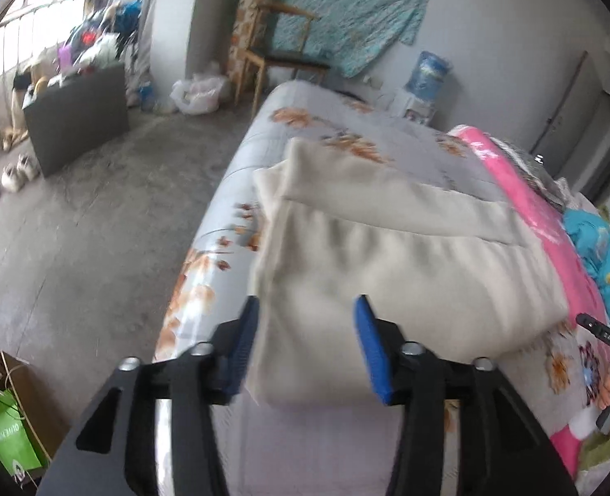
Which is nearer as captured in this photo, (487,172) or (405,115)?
(487,172)

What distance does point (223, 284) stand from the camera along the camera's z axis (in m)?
0.179

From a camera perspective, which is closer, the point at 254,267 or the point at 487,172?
the point at 254,267

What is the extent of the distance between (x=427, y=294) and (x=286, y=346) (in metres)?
0.114

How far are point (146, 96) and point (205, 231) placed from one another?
5.033 ft

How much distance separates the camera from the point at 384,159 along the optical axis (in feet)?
1.244

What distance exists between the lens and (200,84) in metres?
1.168

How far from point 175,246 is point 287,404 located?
72.6cm

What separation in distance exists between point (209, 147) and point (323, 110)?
32.55 inches

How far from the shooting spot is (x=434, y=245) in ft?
0.714

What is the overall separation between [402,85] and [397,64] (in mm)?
188

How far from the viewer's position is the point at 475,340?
0.157m

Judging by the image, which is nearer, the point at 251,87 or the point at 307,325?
the point at 307,325

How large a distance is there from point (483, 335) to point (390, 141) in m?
0.401

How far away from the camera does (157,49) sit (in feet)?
3.233

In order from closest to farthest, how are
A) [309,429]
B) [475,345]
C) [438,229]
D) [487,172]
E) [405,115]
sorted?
[309,429]
[475,345]
[438,229]
[487,172]
[405,115]

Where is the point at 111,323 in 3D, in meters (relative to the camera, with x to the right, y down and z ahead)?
(-0.535, 0.213, 0.526)

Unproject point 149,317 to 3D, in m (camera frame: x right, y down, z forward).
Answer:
(-0.425, 0.194, 0.576)

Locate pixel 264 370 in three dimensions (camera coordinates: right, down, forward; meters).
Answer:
(-0.022, 0.066, 0.124)

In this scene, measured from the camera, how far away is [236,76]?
1.389 meters

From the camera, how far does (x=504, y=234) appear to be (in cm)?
27.8

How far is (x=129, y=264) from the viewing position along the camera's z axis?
25.49 inches

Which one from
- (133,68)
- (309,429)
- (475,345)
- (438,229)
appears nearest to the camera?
(309,429)
